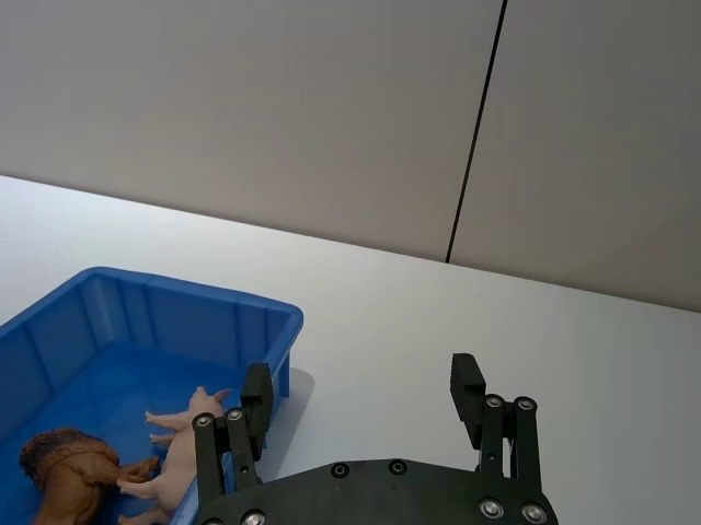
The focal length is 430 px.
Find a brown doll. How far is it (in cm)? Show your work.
Location: (69, 464)
Edge pixels: (30, 476), (148, 476)
Span in pixels = 148 - 30 = 118 px
Real span ≈ 6.2 cm
Depth = focal length × real span / span in pixels = 430 × 6.2 / 118 = 22.6 cm
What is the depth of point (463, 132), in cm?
45.5
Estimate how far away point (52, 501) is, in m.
0.22
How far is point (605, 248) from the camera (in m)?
0.47
